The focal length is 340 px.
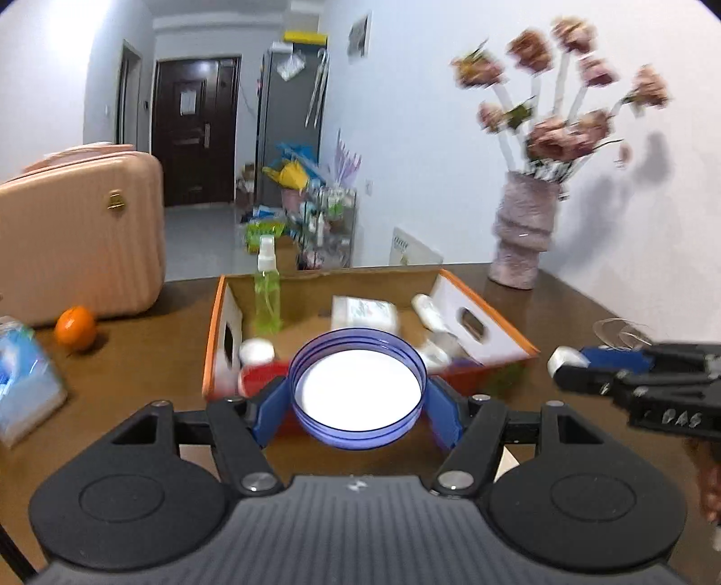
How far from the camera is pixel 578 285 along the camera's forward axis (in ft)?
2.35

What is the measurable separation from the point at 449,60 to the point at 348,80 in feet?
4.01

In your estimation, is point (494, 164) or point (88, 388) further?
point (494, 164)

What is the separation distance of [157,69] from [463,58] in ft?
15.39

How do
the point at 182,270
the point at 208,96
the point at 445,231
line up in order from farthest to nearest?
the point at 208,96 → the point at 182,270 → the point at 445,231

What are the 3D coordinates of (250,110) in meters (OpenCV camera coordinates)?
(-1.449, -2.535, 3.813)

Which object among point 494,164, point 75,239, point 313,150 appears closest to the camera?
point 75,239

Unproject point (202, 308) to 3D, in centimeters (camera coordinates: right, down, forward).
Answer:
(-24.0, 1.2, 47.5)

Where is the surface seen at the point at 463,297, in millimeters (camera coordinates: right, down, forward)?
(147, -4, 461)

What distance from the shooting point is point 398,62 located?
140.5cm

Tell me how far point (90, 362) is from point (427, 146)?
1384 mm

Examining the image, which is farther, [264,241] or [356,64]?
[356,64]

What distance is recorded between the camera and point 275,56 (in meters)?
2.27

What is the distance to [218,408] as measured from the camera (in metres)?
0.09

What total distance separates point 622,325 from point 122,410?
86.4cm

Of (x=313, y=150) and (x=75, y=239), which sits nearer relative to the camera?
(x=75, y=239)

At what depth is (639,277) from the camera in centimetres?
54.6

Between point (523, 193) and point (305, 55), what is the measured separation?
2.73 metres

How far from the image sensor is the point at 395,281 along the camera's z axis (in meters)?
0.50

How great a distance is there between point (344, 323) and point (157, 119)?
464.0 cm

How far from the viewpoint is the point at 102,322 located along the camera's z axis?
1.313 feet

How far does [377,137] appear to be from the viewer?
1743 millimetres

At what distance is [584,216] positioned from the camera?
673mm
